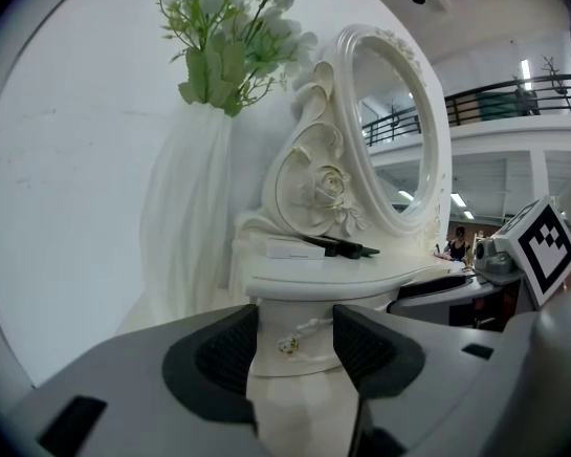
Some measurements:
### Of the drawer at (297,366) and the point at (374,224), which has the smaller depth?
the drawer at (297,366)

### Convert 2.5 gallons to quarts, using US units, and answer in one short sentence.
2.5 US gallons is 10 US quarts.

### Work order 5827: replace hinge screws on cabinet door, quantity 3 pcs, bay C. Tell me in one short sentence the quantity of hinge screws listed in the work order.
The work order lists 3 pcs of hinge screws.

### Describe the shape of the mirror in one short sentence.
The mirror is oval.

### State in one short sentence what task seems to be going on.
The gripper seems to be reaching toward the front of a white dressing table, perhaps to pull its drawer open.

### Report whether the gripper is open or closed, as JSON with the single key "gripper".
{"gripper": "open"}

